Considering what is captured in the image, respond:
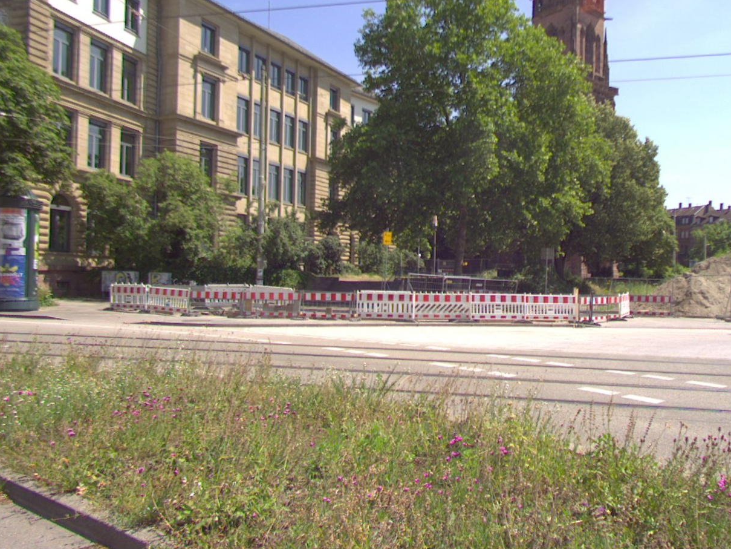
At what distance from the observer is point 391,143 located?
3443 cm

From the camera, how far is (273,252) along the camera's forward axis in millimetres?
30331

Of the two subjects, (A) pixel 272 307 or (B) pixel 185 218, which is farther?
(B) pixel 185 218

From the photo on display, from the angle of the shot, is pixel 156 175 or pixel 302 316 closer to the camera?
pixel 302 316

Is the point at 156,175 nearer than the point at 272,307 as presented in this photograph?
No

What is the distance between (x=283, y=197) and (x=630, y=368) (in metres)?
42.8

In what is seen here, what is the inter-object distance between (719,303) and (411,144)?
20093mm

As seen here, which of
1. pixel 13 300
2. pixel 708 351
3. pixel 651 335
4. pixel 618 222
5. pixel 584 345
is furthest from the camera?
pixel 618 222

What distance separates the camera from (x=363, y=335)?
17.2 m

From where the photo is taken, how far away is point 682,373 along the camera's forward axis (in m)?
9.44

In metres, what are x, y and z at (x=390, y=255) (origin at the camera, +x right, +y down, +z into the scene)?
(2.57, -1.77, 58.32)

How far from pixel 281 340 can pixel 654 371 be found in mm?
8871

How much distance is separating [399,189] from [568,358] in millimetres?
23439

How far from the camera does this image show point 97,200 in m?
34.6

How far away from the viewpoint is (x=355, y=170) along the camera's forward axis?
117 ft

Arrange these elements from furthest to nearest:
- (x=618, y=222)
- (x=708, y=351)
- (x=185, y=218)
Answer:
(x=618, y=222) → (x=185, y=218) → (x=708, y=351)

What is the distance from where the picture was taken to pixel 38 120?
89.3ft

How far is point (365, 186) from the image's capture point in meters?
33.2

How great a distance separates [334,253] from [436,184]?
59.4 feet

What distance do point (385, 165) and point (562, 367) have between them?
2710cm

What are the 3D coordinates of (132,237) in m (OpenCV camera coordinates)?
(-12.55, -1.98, 34.81)

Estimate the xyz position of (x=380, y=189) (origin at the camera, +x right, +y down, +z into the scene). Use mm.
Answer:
(929, -4587, 33735)

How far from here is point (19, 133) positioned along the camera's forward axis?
26.8 m
